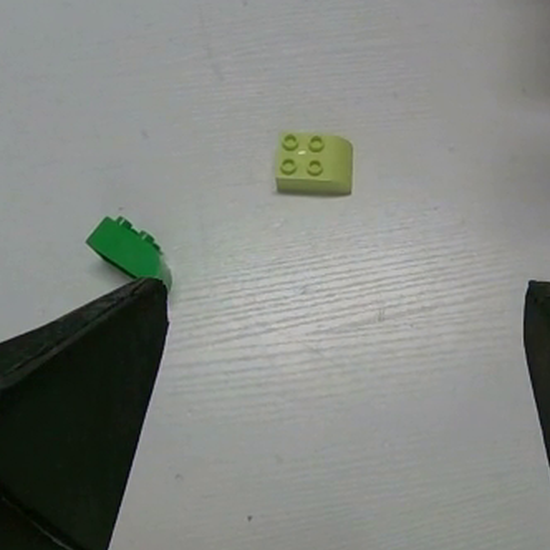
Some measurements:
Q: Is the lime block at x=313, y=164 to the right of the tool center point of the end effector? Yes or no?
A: no
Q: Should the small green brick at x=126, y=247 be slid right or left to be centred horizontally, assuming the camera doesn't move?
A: right
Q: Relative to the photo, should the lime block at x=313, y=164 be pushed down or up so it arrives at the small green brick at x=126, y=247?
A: down
